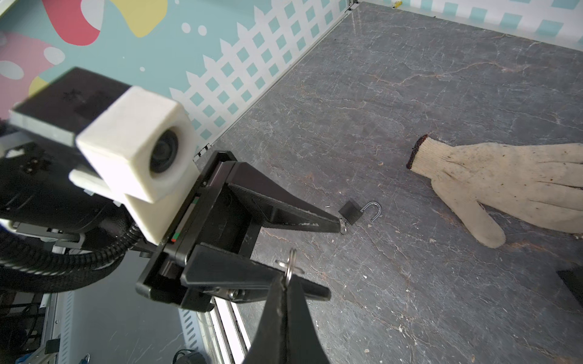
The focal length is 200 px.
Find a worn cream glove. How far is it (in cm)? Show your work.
Location: (521, 180)
Opposite edges: (492, 247), (497, 143)
Apparent size = √((497 − 492)² + (247 − 143)²) = 104 px
Actual size ≈ 14.7 cm
Depth = focal length × actual size ÷ apparent size = 200 × 14.7 ÷ 104 = 28.3 cm
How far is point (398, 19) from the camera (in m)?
0.51
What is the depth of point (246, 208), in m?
0.17
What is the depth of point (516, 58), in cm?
36.0
